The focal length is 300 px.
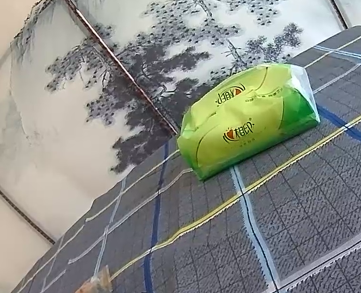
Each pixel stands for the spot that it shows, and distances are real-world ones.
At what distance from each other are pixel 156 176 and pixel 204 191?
153mm

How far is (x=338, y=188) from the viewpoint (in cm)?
17.0

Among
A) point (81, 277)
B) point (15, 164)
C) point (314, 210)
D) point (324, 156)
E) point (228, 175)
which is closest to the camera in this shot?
point (314, 210)

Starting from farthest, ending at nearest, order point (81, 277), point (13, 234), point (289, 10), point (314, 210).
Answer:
point (13, 234), point (289, 10), point (81, 277), point (314, 210)

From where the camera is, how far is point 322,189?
17.9cm

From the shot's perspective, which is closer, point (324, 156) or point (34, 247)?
point (324, 156)

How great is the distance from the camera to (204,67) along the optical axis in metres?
0.645

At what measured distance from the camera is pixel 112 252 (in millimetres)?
340

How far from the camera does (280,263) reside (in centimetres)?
15.4

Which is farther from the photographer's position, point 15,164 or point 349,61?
point 15,164

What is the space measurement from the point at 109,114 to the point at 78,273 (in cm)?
38.5

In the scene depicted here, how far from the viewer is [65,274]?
1.326 feet

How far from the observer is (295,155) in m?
0.236

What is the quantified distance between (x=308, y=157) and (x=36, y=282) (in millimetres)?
571

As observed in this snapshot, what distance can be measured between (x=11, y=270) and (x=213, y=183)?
923 mm

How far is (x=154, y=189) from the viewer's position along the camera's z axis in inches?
15.72

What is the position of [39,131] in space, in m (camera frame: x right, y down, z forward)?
(-0.358, -0.055, 0.688)

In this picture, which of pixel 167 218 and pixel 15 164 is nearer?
pixel 167 218

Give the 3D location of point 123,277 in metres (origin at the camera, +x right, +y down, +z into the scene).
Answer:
(-0.062, 0.124, 0.269)

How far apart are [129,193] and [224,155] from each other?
233 mm

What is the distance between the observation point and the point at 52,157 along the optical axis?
71.1cm

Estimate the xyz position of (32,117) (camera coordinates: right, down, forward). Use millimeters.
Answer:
(-374, -91, 675)

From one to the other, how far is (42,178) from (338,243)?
75.4 centimetres
